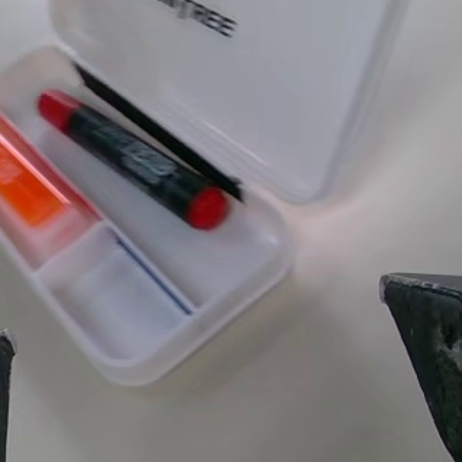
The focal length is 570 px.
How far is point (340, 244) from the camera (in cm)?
22.2
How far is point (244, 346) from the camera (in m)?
0.208
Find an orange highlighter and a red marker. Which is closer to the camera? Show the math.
Orange highlighter: at (26, 196), depth ≈ 25.1 cm
Red marker: at (180, 189), depth ≈ 22.8 cm
Compare the depths: 22.8 < 25.1
Closer to the camera: red marker
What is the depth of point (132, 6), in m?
0.253
